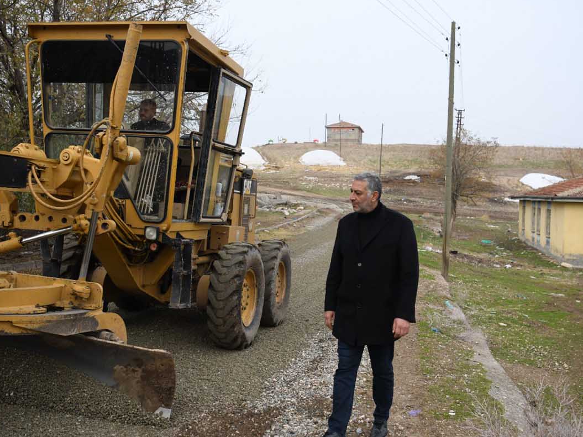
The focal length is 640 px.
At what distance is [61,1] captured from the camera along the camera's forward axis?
42.5ft

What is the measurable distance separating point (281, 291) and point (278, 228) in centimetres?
1609

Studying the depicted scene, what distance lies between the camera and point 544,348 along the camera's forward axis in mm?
10119

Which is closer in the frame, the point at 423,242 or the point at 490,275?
the point at 490,275

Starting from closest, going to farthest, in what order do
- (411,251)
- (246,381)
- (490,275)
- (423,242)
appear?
(411,251) < (246,381) < (490,275) < (423,242)

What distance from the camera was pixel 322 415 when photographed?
5.29 m

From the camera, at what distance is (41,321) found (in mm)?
4229

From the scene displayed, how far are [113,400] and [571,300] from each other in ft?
45.4

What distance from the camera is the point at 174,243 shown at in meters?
6.42

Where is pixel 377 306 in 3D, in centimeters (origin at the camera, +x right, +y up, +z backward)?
(61, -63, -460)

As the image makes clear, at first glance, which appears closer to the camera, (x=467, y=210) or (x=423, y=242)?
(x=423, y=242)

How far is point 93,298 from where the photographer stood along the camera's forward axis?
4.84 m

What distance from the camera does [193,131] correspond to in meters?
7.42

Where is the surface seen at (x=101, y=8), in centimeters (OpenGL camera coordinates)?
(-399, 443, -1349)

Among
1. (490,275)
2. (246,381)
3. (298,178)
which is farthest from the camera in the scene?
(298,178)

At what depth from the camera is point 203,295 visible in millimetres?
7084

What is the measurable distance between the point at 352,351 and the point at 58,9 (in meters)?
10.8

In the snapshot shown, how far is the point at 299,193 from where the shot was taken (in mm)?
47478

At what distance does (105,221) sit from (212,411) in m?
1.81

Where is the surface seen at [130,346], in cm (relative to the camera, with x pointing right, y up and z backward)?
(-116, -92, -458)

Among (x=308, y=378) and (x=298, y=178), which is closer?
(x=308, y=378)

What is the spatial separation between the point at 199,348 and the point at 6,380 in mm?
2223

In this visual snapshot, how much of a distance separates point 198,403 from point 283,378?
1.14 m
